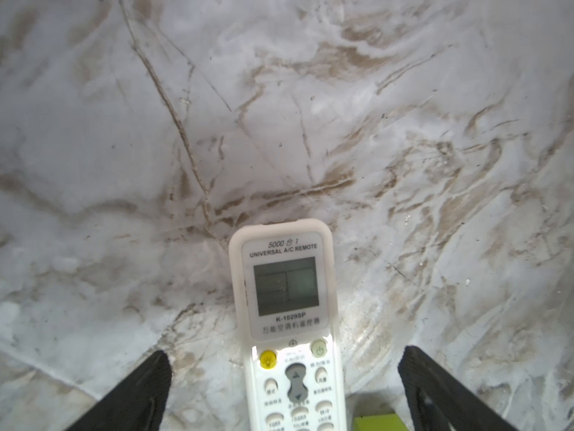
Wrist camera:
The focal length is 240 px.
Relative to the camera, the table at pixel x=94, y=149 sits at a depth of 0.116 m.
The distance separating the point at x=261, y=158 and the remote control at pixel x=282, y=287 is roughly 0.063 m.
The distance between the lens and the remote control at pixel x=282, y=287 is 0.114 m.
